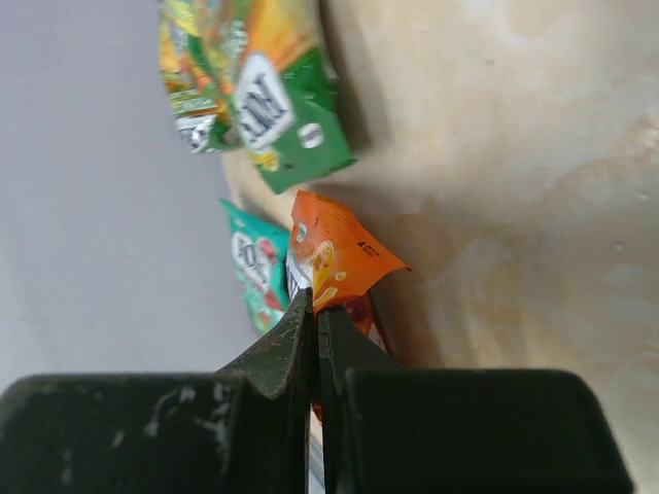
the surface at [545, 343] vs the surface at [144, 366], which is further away surface at [144, 366]
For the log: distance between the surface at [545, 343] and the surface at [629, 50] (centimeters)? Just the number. 7.7
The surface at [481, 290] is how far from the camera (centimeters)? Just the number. 13.5
